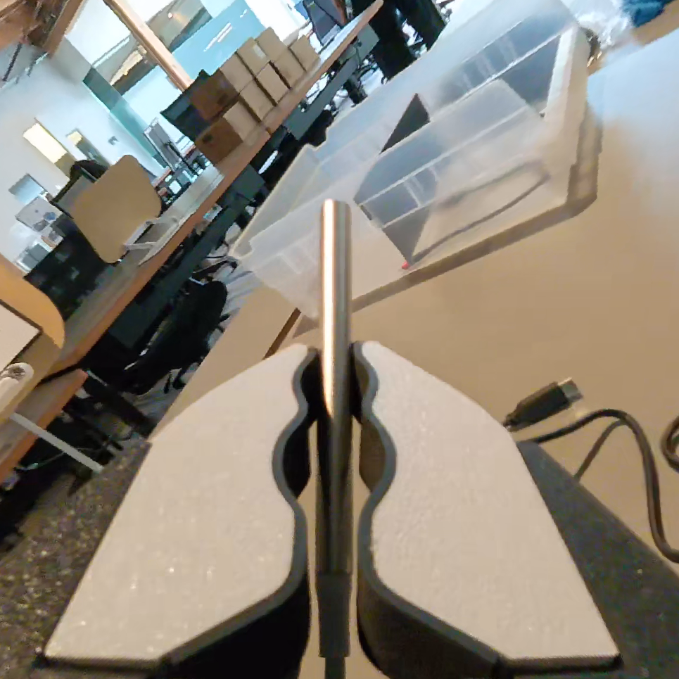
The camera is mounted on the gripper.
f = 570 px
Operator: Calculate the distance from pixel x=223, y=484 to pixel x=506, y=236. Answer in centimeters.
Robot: 39.2 centimeters
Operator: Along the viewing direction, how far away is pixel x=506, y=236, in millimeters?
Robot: 437 millimeters
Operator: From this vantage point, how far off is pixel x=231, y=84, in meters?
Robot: 2.646 meters
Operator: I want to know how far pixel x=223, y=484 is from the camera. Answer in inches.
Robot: 3.3 inches
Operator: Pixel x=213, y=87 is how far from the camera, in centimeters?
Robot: 269.4 centimeters
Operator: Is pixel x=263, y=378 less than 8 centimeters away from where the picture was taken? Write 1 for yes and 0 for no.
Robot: 0
